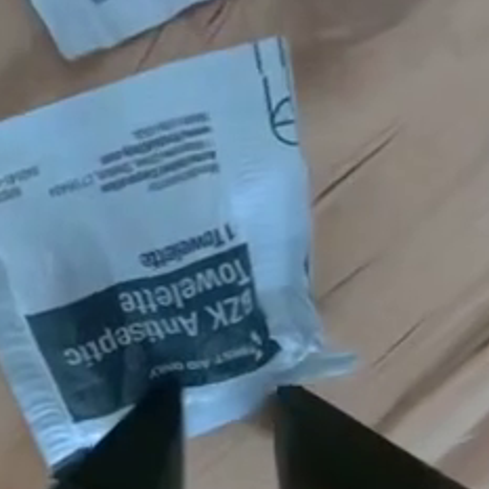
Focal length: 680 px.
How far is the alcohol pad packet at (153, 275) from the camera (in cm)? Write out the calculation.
Actual size ≈ 5.5 cm
Opposite edges: (92, 93), (206, 429)
Apparent size = √((206 − 92)² + (429 − 93)²) = 355 px
Depth = focal length × actual size / apparent size = 680 × 5.5 / 355 = 10.5 cm
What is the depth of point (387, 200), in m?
0.111
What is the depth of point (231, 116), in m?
0.102
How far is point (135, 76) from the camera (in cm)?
10.1
